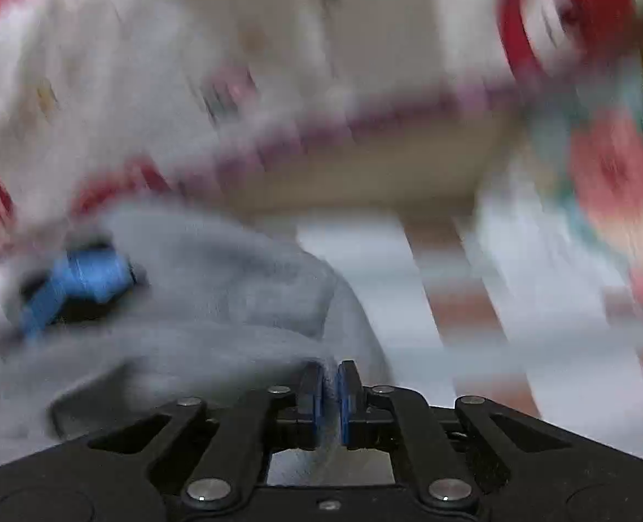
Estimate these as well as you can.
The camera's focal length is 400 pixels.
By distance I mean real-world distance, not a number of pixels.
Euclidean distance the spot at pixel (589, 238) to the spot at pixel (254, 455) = 0.551 m
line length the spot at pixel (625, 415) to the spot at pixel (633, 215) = 0.321 m
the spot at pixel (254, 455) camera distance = 0.068 m
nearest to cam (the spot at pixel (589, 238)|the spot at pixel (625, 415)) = the spot at pixel (625, 415)
